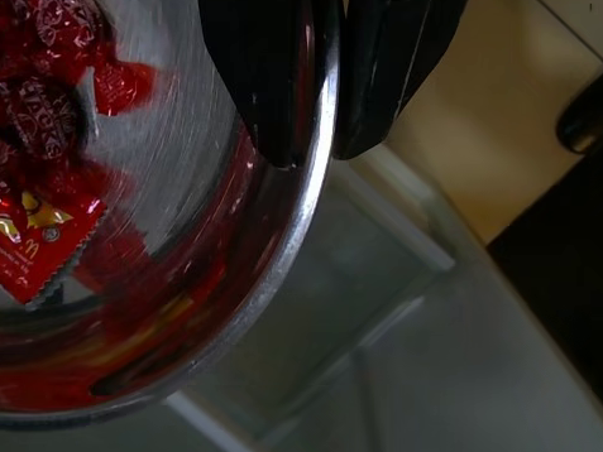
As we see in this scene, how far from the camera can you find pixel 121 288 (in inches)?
6.17

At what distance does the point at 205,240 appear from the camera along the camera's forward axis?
14.4 centimetres

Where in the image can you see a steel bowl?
(242, 278)

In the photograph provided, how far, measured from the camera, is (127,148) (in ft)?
0.482

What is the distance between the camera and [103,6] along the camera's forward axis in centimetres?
13.6

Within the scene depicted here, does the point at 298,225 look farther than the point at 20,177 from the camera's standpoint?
No

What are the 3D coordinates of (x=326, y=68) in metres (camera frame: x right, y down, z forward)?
(0.004, -0.025, 0.081)

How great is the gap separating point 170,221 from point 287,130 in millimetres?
76

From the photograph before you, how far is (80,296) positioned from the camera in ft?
0.523

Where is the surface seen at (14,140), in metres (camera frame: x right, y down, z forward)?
(-0.098, -0.029, 0.168)

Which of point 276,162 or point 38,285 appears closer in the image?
point 276,162

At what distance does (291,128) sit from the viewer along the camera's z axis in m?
0.085

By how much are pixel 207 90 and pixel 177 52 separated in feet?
0.044

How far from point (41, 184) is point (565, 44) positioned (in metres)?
0.751

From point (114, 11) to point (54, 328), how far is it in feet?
0.323

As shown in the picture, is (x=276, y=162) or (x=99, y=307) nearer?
(x=276, y=162)

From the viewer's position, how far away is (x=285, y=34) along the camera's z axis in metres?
0.072

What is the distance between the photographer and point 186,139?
0.144 meters
